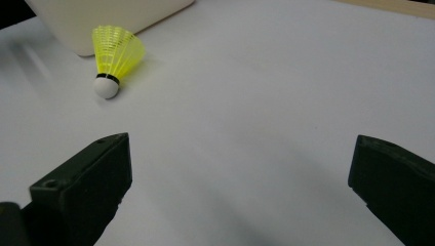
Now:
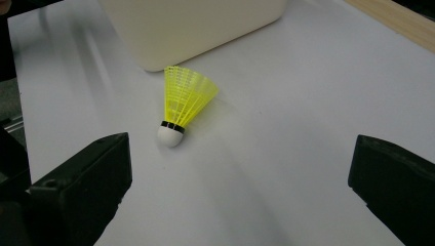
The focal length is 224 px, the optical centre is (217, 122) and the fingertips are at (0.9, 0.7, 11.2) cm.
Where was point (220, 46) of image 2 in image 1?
[147, 28]
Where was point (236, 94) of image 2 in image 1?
[164, 53]
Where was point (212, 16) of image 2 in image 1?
out of view
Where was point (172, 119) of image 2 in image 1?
[105, 70]
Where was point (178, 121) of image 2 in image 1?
[110, 71]
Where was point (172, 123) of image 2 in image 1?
[105, 73]
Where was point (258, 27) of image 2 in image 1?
[176, 9]
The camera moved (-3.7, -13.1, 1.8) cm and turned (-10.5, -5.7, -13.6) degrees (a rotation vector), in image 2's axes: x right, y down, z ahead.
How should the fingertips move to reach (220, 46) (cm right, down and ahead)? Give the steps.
In image 1: (147, 28)
Lens distortion: small
Corrected for the turn = (147, 28) rotated by (10.5, 5.7, 13.6) degrees = (195, -35)
Disparity in y = -35 - 46 = -81 px
Pixels from centre = -35 - 122 = -157 px
Depth = (focal length * move down - pixels from centre * move ahead) / disparity = (224 * (-13.1) - (-157) * 1.8) / (-81) = (-2934.4 - (-282.6)) / (-81) = -2651.8 / (-81) = 32.7 cm
Right of the camera = (x - centre x) * depth / focal length = (220 - 217) * 32.7 / 224 = 0.4 cm
Down from the camera = (y - centre y) * depth / focal length = (46 - 122) * 32.7 / 224 = -11.1 cm
Offset = (right, down, depth) - fingertips = (0.4, -11.1, 32.7) - (0.9, 0.7, 11.2) = (-0.5, -11.8, 21.5) cm
If I closed now, would that point be between the fingertips? no
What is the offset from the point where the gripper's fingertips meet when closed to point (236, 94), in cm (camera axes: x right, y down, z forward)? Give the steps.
In image 1: (164, 53)
Lens distortion: small
Corrected for the turn = (164, 53) rotated by (10.5, 5.7, 13.6) degrees = (207, -2)
Disparity in y = -2 - 94 = -96 px
Pixels from centre = -2 - 122 = -124 px
Depth = (focal length * move down - pixels from centre * move ahead) / disparity = (224 * (-13.1) - (-124) * 1.8) / (-96) = (-2934.4 - (-223.2)) / (-96) = -2711.2 / (-96) = 28.2 cm
Right of the camera = (x - centre x) * depth / focal length = (236 - 217) * 28.2 / 224 = 2.4 cm
Down from the camera = (y - centre y) * depth / focal length = (94 - 122) * 28.2 / 224 = -3.5 cm
Offset = (right, down, depth) - fingertips = (2.4, -3.5, 28.2) - (0.9, 0.7, 11.2) = (1.5, -4.2, 17.0) cm
If I closed now, would that point be between the fingertips? no
